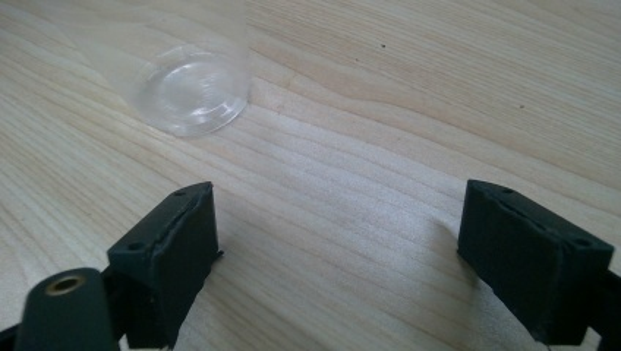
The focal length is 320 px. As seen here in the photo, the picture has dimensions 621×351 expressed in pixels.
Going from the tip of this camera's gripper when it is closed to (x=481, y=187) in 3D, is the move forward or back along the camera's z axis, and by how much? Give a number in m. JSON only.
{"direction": "back", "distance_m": 0.032}

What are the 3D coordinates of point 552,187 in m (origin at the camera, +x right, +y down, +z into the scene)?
(0.087, 0.005, 0.113)

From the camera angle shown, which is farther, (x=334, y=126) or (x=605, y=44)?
(x=605, y=44)

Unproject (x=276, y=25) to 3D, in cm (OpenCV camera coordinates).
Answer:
(-1.7, -7.4, 15.7)

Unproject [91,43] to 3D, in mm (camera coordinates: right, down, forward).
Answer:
(-104, -63, 151)

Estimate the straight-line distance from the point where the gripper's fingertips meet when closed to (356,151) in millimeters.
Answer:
20

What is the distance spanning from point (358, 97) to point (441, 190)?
0.051 meters

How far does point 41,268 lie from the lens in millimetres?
100

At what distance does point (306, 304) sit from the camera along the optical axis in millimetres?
95

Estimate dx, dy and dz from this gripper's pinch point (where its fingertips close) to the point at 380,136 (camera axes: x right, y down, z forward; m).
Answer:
(0.018, -0.022, 0.012)

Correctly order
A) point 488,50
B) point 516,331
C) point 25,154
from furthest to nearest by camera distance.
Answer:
point 488,50 > point 25,154 > point 516,331

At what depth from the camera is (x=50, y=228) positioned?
10.6cm

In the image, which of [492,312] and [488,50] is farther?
[488,50]

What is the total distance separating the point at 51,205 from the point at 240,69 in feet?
0.288

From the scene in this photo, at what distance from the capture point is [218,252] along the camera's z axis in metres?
0.102

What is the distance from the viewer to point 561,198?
0.111 metres

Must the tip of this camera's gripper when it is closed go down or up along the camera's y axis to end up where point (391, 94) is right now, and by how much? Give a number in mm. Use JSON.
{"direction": "up", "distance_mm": 41}

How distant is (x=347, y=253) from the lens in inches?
4.02

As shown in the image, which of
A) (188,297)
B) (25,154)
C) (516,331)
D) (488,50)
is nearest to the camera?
(188,297)

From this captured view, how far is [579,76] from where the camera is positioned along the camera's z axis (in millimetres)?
140

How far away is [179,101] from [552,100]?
155 millimetres

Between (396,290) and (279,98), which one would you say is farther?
(279,98)

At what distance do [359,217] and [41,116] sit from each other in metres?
0.134

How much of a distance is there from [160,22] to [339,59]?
3.63 inches

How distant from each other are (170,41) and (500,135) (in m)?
0.152

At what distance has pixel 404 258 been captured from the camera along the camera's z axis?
0.101m

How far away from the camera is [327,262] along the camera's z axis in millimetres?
101
